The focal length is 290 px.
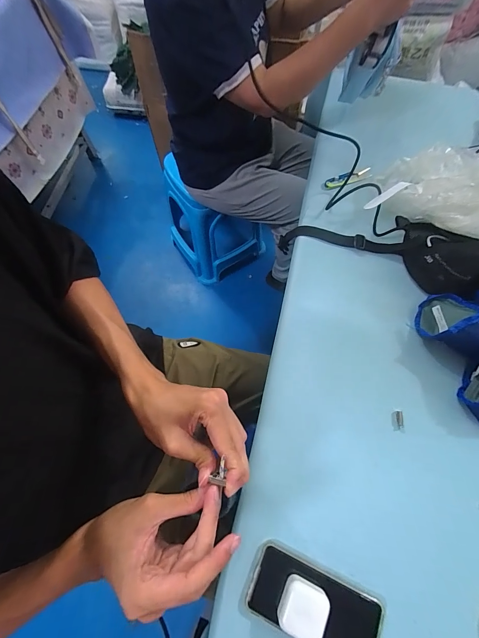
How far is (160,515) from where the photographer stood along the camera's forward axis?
0.27 meters

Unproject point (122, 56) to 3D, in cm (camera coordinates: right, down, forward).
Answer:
(-65.1, -146.4, 161.3)

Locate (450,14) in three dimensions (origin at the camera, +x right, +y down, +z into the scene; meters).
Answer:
(0.796, -1.153, 1.095)

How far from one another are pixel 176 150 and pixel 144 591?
93.2cm

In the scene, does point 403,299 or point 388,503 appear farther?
point 403,299

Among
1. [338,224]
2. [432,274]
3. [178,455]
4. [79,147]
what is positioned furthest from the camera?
[79,147]

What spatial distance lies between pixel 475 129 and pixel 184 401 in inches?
37.05

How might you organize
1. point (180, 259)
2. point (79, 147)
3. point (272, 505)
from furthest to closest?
point (79, 147) > point (180, 259) > point (272, 505)

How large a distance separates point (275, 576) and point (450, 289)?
1.751ft

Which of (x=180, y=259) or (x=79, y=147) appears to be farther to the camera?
(x=79, y=147)

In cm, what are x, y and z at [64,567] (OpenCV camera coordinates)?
(-16.0, 22.7, 26.5)

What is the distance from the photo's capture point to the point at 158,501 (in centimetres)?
27.5

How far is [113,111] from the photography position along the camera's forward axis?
181.2cm

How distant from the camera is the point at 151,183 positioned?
1672 millimetres

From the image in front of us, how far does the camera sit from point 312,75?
22.44 inches

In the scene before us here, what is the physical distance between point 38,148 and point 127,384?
1354 mm

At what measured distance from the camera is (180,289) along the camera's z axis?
1.38 m

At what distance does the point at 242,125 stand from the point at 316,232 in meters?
0.38

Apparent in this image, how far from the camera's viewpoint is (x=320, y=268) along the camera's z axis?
1.858 feet

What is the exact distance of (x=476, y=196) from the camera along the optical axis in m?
0.46

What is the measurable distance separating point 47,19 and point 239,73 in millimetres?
1024

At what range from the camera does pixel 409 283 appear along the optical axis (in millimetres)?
551

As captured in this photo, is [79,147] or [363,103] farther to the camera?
[79,147]
